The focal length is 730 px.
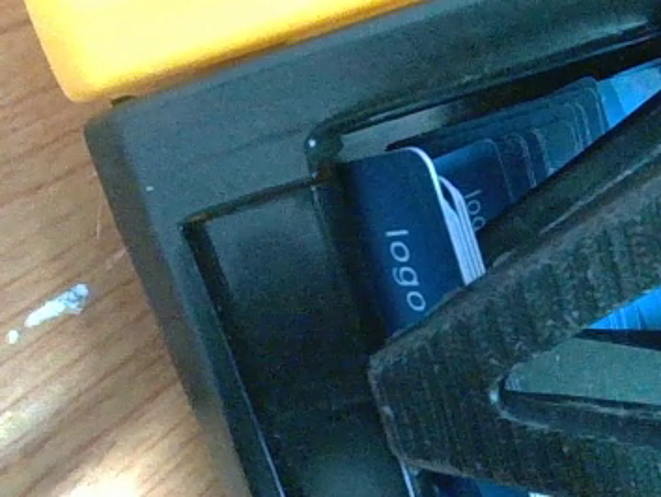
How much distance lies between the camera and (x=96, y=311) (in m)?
0.118

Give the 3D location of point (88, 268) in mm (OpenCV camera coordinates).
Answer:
(-38, 3, 118)

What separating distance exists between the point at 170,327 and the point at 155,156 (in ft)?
0.073

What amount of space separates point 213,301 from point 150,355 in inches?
1.41

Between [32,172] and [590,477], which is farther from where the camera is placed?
[32,172]

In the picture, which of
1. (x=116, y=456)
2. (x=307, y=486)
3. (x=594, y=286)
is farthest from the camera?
(x=116, y=456)

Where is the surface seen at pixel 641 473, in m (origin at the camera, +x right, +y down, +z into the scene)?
(0.035, 0.025, 0.077)

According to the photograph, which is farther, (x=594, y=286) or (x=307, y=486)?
(x=307, y=486)

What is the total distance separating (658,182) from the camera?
0.070m

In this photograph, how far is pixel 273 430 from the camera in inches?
3.80

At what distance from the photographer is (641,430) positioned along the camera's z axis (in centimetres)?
8.0

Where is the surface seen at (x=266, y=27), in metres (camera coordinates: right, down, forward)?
(-0.007, -0.025, 0.087)

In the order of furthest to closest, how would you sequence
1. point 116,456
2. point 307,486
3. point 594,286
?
point 116,456, point 307,486, point 594,286

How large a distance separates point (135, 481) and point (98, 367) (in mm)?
20

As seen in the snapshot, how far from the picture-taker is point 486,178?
132 mm

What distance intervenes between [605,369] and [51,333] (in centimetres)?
8.6

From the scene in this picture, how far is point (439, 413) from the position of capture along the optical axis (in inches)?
3.37

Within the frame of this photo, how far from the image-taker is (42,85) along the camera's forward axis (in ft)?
0.384

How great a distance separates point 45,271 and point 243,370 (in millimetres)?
40

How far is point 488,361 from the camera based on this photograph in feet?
0.267

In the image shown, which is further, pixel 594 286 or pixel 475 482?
pixel 475 482

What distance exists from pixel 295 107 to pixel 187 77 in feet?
0.046

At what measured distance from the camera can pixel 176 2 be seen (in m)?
0.087
